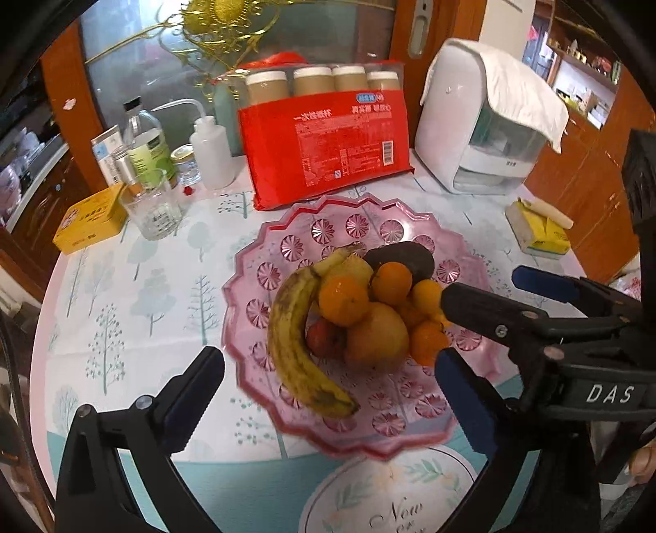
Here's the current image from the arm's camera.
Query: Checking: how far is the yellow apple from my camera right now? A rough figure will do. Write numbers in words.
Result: Eight inches
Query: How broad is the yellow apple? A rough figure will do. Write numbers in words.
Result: Two inches
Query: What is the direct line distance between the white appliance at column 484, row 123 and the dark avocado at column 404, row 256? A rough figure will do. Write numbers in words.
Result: Eleven inches
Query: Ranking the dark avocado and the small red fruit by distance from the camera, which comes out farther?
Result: The dark avocado
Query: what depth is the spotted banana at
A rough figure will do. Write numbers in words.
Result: Eight inches
